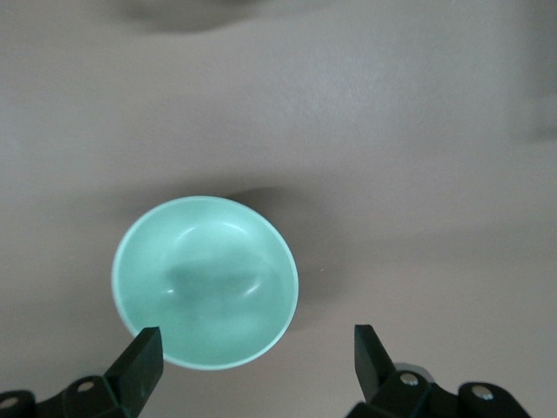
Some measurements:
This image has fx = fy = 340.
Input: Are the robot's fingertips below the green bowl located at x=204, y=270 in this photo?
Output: Yes.
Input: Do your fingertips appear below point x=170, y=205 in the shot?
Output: Yes.
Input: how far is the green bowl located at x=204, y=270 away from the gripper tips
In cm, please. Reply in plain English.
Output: Distance from the claw tips to the green bowl is estimated at 12.5 centimeters.
